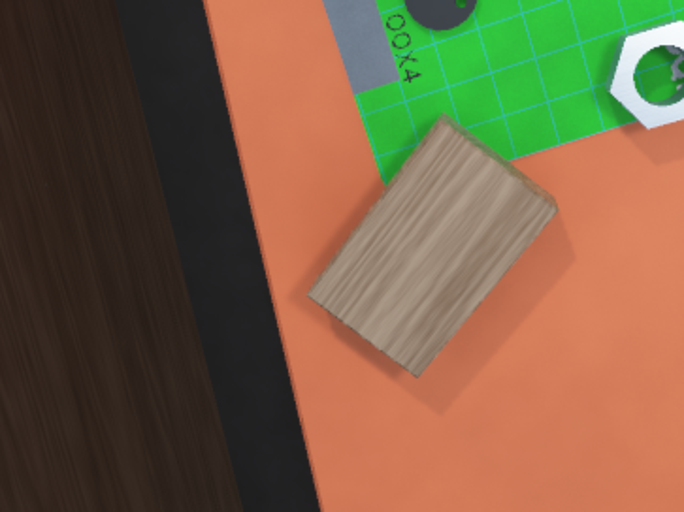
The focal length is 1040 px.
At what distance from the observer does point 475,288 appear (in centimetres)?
37.2

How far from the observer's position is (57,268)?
101.2cm

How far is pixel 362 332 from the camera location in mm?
382

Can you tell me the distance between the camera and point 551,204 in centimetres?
36.3

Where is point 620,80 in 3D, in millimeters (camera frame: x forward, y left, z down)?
(358, -95, -60)

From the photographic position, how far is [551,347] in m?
0.403

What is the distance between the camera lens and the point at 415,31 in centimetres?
38.0

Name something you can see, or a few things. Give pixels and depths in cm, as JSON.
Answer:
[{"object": "block", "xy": [432, 245], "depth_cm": 37.0}]

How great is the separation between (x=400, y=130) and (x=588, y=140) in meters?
0.069

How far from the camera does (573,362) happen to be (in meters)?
0.403

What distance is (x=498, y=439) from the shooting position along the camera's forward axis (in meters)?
0.415

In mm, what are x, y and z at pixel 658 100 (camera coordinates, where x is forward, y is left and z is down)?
(375, -113, -55)
